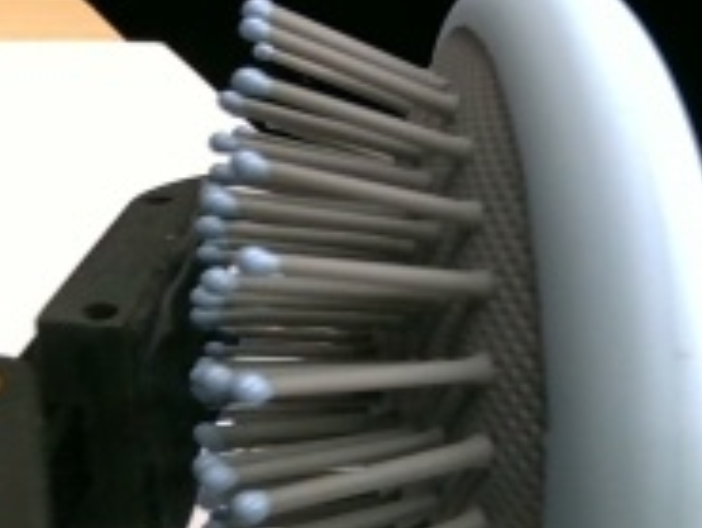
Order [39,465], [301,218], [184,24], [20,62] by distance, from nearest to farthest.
[39,465], [301,218], [20,62], [184,24]

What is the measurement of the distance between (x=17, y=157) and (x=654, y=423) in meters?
0.406

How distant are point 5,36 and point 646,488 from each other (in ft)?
1.773

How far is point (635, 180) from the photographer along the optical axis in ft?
0.238

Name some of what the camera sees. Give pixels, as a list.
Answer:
- grey bristles (347, 336)

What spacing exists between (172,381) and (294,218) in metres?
0.021

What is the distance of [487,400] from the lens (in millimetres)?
83

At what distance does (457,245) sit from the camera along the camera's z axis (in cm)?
9.0

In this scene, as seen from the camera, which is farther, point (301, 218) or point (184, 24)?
point (184, 24)

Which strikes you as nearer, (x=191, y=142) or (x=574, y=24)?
(x=574, y=24)

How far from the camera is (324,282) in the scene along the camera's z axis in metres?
0.085

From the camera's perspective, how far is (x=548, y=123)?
0.079 metres

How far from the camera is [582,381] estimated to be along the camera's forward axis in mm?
72

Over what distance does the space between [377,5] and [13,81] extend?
793 millimetres

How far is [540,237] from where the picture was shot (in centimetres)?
7.7

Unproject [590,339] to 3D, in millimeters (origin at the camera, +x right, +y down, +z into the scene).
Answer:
(21, 7, 72)

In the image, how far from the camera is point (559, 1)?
0.277 feet

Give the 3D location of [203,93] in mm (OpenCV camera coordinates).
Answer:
(-102, -118, 572)
